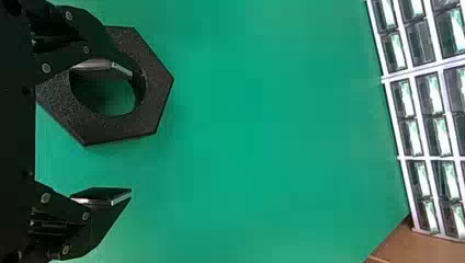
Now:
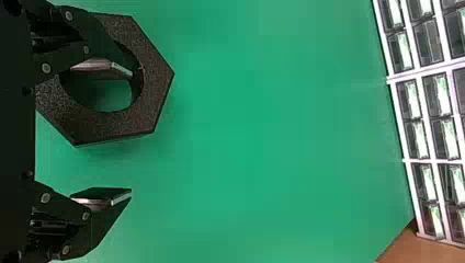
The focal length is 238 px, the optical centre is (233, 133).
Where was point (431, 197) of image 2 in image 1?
[425, 193]
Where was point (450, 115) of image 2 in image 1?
[442, 113]
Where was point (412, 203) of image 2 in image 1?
[408, 199]
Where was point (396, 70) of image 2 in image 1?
[390, 70]
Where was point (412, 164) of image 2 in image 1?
[407, 161]
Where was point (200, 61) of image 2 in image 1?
[199, 65]
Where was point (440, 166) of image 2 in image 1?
[433, 162]
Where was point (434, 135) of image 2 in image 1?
[428, 133]
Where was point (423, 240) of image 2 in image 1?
[419, 235]
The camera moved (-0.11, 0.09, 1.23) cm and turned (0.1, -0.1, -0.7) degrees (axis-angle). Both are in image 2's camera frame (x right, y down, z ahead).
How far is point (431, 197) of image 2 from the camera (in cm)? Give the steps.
In image 1: (425, 193)
Lens distortion: small
Corrected for the turn = (425, 193) rotated by (-0.1, 0.1, 0.7) degrees = (425, 196)
Shift in x = 425 − 431 = -6 px, too small to triangulate
Estimated depth ≈ 44.8 cm
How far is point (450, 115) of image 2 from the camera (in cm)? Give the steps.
In image 1: (442, 113)
Lens distortion: small
Corrected for the turn = (442, 113) rotated by (-0.1, 0.1, 0.7) degrees = (443, 116)
Shift in x = 443 − 450 = -7 px, too small to triangulate
Estimated depth ≈ 39.6 cm
